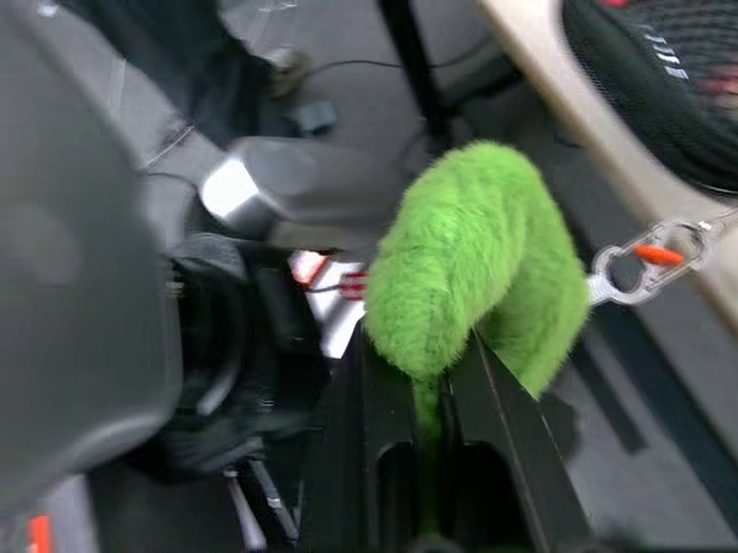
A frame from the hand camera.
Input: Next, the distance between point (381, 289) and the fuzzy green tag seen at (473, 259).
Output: Around 1.5 cm.
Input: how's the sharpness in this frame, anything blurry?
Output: The background is noticeably blurry, and the image is soft overall.
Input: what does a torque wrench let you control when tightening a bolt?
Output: How much torque is applied
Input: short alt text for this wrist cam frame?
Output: A robot gripper holds a fuzzy bright green object above a cluttered grey floor.
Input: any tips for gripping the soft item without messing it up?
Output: Squeeze gently and lift slowly
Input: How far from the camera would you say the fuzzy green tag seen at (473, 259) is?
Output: Around 7.1 cm.
